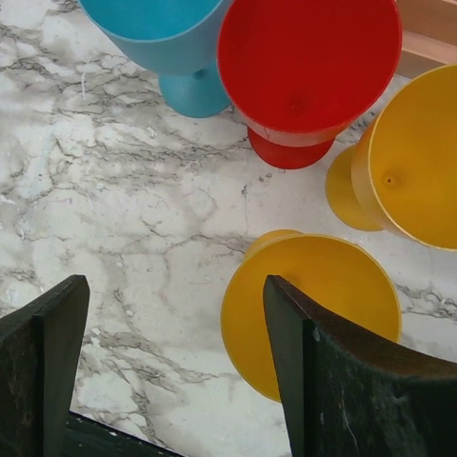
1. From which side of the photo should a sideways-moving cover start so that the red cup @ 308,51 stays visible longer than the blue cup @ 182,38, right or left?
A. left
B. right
A.
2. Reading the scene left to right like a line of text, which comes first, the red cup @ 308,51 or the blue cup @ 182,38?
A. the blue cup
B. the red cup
A.
